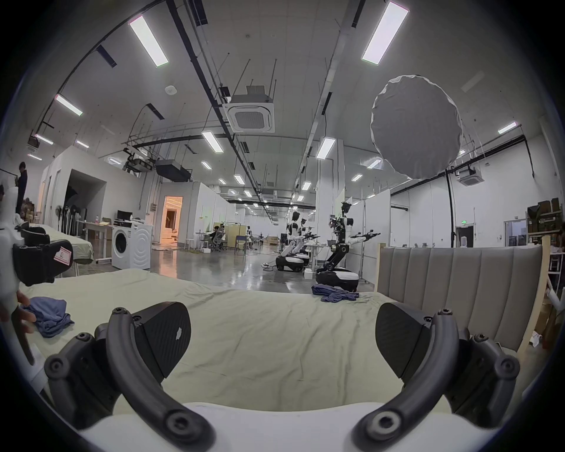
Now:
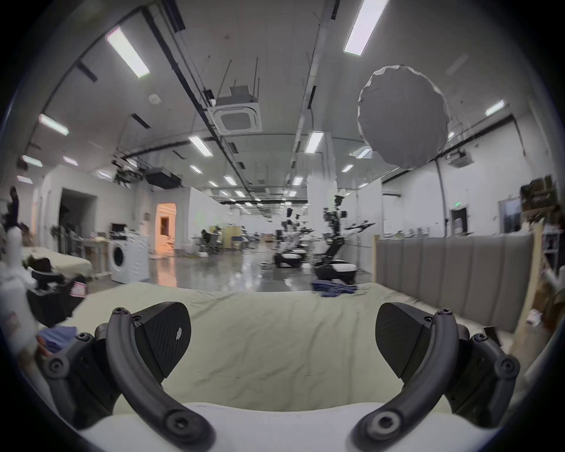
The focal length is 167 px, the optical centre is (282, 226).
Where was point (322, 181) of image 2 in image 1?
[331, 188]
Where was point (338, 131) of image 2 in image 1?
[350, 139]
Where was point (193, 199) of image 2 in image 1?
[201, 195]
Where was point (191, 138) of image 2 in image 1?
[203, 133]
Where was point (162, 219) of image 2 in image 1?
[169, 211]
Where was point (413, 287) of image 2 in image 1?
[417, 300]
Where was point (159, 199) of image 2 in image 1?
[167, 191]
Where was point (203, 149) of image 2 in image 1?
[215, 145]
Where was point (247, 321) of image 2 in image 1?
[242, 318]
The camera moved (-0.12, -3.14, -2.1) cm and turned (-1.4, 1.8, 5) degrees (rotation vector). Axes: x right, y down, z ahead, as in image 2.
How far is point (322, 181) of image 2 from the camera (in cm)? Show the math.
Match in image 1: (331, 188)
Lens distortion: small
Without the rotation = (331, 188) rotated by (1.4, -1.8, -5) degrees = (322, 180)
Shift in y = 180 - 181 = -1 px, too small to triangulate
Depth ≈ 670.8 cm
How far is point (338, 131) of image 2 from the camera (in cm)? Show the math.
Match in image 1: (350, 139)
Lens distortion: too large to triangulate
Depth ≈ 630.4 cm
